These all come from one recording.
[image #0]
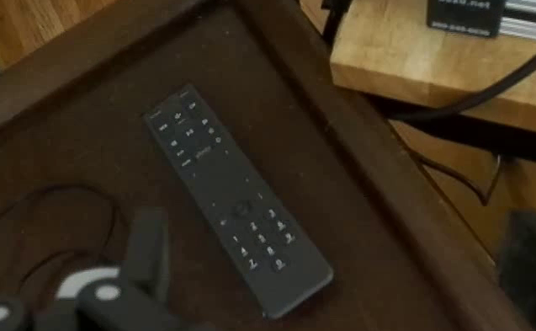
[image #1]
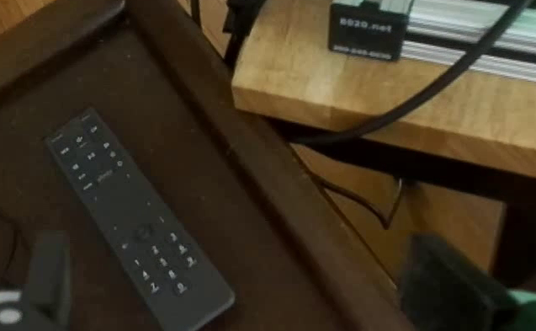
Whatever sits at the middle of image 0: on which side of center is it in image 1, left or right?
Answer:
Left.
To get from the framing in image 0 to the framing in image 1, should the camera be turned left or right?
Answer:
Right.
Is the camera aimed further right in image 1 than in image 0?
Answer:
Yes.
